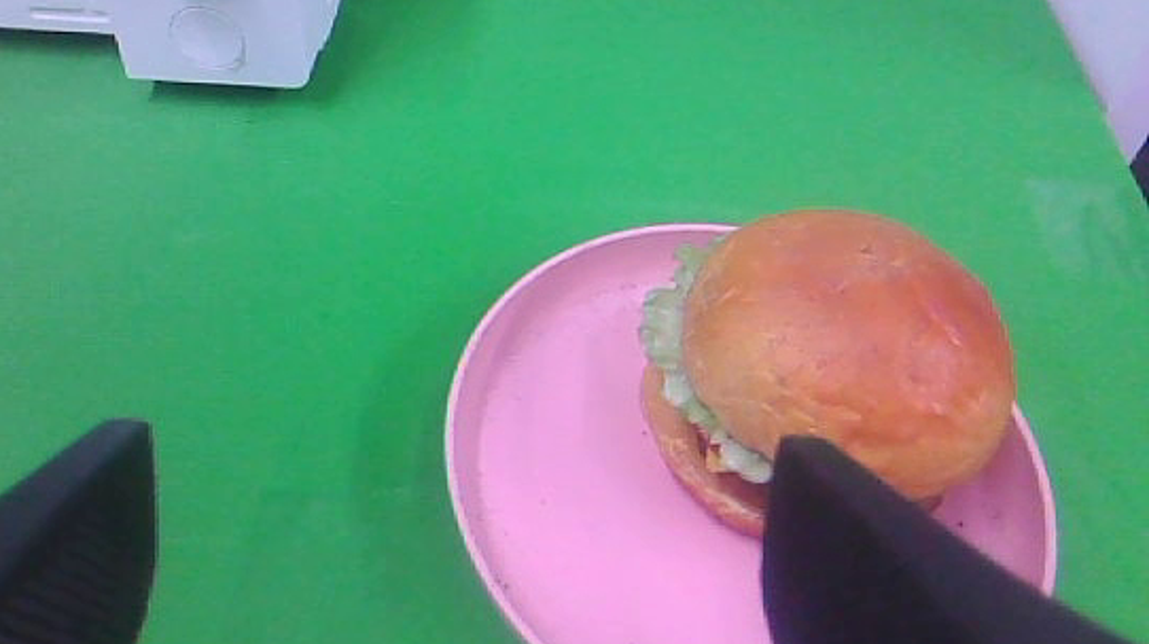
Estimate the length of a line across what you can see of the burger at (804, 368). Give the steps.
Actual size ≈ 11.7 cm
Opposite edges: (645, 394), (1007, 336)
Size in pixels = sqrt((1007 - 645)^2 + (394 - 336)^2) = 367 px
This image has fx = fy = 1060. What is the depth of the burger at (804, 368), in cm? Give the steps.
Distance = focal length * actual size / size in pixels = 1060 * 11.7 / 367 = 33.8 cm
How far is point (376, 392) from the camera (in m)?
0.418
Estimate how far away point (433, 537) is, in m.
0.377
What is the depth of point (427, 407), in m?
0.412
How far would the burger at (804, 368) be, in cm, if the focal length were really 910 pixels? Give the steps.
Distance = focal length * actual size / size in pixels = 910 * 11.7 / 367 = 29.0 cm
